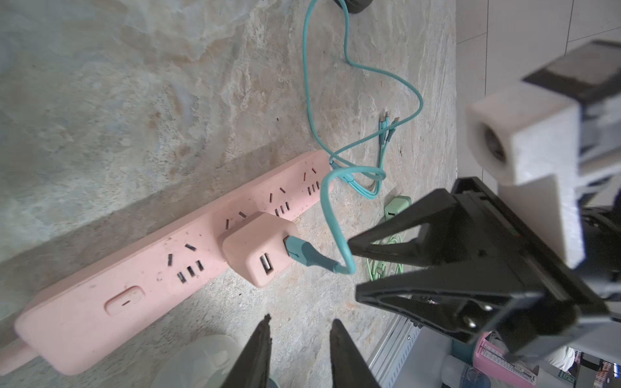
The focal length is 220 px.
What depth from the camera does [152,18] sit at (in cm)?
13.8

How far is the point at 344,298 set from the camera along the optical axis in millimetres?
316

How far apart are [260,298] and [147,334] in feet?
0.304

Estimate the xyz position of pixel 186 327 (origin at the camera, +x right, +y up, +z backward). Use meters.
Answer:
(-0.092, -0.093, -0.174)

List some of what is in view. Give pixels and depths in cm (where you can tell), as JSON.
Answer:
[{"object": "pink charger", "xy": [256, 248], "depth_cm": 12.9}, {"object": "teal cable", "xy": [304, 252]}]

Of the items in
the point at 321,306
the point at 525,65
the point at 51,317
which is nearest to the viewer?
the point at 51,317

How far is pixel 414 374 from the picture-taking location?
54.7 centimetres

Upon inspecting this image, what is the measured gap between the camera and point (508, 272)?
0.357 feet

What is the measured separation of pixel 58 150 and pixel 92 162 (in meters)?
0.014

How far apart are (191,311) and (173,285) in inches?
1.92

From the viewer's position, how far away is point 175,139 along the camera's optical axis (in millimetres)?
154

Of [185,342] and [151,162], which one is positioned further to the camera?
[185,342]

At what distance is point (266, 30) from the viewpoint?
0.190 m

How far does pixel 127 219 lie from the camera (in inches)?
5.57

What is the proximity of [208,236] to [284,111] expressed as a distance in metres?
0.131

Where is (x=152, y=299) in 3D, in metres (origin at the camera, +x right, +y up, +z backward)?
(-0.091, -0.054, -0.133)

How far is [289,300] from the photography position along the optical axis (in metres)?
0.244
